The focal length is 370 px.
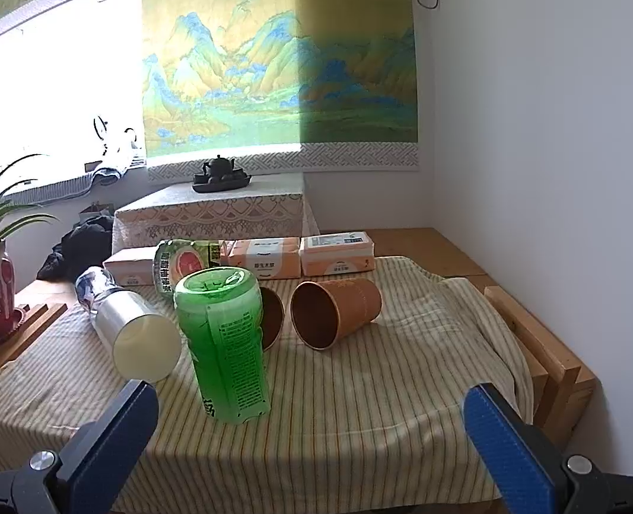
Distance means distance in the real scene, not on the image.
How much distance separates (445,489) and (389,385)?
112 mm

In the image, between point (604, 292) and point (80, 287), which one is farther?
point (604, 292)

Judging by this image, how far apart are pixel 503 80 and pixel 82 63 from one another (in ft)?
8.976

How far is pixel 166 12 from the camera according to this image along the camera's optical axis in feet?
5.166

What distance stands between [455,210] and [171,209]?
4.195ft

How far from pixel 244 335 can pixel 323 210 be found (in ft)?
5.819

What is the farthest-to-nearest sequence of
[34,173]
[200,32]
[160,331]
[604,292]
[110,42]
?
[34,173]
[110,42]
[200,32]
[604,292]
[160,331]

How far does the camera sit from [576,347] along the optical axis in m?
0.815

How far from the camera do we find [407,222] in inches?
80.26

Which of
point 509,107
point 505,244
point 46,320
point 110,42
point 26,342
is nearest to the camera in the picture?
point 26,342

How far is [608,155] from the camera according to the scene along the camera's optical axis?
662 mm

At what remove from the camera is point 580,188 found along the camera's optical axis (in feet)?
2.591

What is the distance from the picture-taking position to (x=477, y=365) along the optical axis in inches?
13.03

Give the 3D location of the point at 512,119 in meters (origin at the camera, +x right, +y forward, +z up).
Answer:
(0.686, 1.092, 0.492)

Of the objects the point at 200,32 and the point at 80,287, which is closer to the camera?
the point at 80,287

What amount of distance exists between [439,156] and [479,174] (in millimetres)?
476

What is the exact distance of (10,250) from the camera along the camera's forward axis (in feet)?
6.421

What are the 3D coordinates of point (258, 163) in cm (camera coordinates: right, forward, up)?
(-30.6, 190.3, 50.4)

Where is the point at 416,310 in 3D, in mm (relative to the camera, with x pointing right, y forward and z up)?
(128, 452, -68)

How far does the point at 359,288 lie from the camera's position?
40.6cm

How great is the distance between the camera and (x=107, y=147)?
93.55 inches

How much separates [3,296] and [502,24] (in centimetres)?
159.3

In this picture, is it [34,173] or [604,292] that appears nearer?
[604,292]
